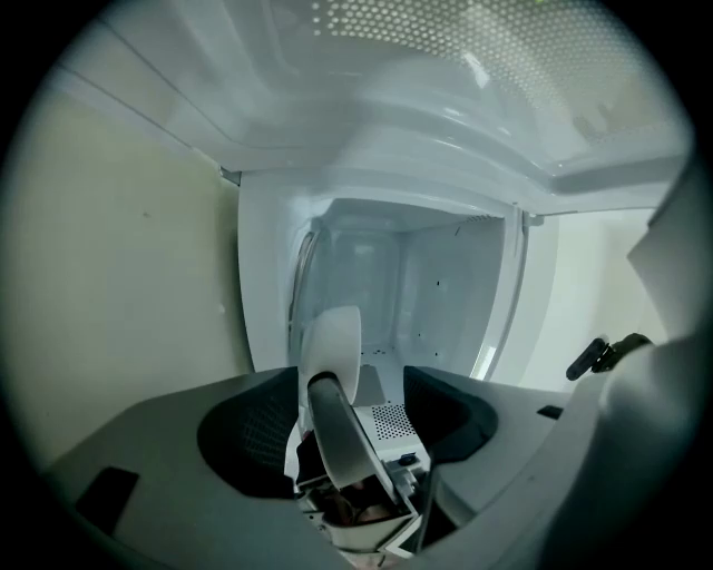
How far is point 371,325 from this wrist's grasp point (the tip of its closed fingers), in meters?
0.288

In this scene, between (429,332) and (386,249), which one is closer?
(429,332)

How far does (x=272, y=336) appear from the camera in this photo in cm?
11.0

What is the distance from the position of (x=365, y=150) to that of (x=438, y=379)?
0.109 meters

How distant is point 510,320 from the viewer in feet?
0.416

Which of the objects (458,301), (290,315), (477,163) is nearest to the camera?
(477,163)

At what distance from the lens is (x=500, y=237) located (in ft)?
0.368

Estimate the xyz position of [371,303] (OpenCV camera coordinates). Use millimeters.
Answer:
(36, 43, 381)

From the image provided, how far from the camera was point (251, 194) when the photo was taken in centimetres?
8.7

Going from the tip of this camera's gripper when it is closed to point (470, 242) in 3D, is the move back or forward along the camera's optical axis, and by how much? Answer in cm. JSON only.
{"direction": "forward", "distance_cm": 4.0}

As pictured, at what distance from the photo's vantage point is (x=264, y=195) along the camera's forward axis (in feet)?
0.291

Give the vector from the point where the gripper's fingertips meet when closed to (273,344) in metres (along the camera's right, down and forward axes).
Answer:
(-0.068, -0.009, 0.002)

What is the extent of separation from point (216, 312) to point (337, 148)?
12.4 centimetres

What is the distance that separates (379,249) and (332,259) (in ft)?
0.337

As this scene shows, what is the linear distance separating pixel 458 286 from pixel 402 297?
179mm

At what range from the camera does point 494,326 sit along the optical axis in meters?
0.128

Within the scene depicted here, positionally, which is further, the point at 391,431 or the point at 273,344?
the point at 391,431

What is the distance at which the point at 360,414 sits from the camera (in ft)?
0.701

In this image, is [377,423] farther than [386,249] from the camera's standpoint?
No

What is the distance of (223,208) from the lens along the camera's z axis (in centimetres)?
8.7

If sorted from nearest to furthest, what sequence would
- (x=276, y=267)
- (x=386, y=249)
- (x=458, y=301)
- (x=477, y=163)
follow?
(x=477, y=163) < (x=276, y=267) < (x=458, y=301) < (x=386, y=249)

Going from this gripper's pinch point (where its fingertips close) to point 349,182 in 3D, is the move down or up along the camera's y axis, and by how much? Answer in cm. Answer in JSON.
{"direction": "up", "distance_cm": 11.4}

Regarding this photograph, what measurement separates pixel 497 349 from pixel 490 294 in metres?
0.063

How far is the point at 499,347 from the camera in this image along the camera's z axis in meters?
0.134

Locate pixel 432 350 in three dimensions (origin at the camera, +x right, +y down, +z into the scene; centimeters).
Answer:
(12.0, 10.2, 23.8)

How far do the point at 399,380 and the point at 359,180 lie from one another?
0.326 meters

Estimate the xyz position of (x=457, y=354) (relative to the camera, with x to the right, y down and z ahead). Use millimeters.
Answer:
(115, 80, 166)
